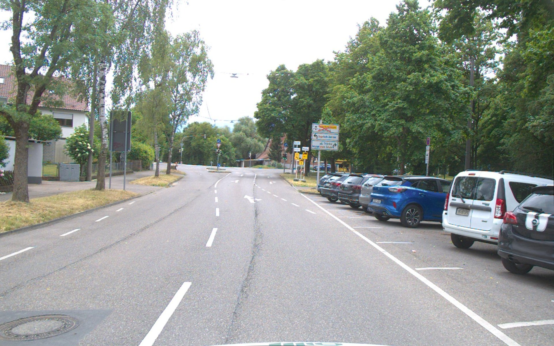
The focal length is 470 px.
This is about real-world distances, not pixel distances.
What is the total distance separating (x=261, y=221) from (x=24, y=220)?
647cm

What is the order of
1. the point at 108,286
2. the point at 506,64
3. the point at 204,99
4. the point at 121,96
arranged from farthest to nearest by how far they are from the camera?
1. the point at 204,99
2. the point at 506,64
3. the point at 121,96
4. the point at 108,286

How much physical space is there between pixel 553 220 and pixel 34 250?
29.6 ft

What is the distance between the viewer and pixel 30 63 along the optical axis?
13830 millimetres

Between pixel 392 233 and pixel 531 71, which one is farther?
pixel 531 71

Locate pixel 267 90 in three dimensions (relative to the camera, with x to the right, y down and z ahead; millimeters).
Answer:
(-1840, -9546, 58933)

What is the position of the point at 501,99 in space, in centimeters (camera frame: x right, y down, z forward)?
(1480, -455, 3135)

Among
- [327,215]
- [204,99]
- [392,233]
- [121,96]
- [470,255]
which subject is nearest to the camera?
[470,255]

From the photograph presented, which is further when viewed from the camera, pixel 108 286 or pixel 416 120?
pixel 416 120

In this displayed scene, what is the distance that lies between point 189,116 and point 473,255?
4126 centimetres

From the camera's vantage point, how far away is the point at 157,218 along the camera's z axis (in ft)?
48.7

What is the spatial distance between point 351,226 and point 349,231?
1.04 m

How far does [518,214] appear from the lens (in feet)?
24.1

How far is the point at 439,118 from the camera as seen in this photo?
26.1 m

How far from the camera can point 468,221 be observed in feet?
31.0

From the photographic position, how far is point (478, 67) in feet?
117

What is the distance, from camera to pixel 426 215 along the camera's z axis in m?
14.0

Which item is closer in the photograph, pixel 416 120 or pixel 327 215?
pixel 327 215

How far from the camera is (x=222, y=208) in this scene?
1814 centimetres

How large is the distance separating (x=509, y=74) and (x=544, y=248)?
2110cm

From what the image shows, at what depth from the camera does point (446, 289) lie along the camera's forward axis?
603 cm

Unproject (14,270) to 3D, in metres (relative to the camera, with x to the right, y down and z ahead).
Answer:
(-4.21, 1.50, 7.34)

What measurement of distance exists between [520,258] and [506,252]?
0.93ft
